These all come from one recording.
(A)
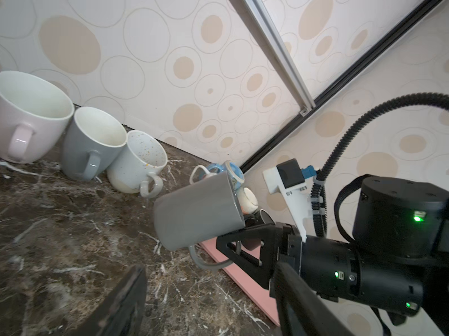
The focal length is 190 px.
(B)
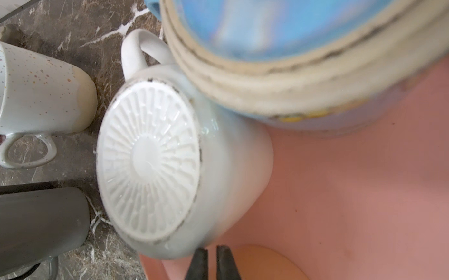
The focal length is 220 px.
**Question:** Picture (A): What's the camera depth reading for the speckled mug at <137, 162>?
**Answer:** 0.319m

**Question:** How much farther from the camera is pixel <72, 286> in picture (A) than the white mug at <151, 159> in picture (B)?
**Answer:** 0.120m

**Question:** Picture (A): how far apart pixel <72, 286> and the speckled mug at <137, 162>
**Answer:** 0.181m

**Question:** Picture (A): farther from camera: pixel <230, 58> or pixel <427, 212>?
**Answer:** Pixel <230, 58>

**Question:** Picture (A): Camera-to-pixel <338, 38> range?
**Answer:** 0.647m

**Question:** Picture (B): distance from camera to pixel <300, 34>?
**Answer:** 0.044m

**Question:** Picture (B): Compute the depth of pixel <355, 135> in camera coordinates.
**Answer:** 0.138m

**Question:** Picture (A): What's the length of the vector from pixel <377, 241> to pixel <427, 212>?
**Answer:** 0.044m

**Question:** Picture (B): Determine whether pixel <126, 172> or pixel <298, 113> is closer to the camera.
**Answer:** Pixel <298, 113>

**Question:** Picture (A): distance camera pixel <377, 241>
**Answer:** 0.191m

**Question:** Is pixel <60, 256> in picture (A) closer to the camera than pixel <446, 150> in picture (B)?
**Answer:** No

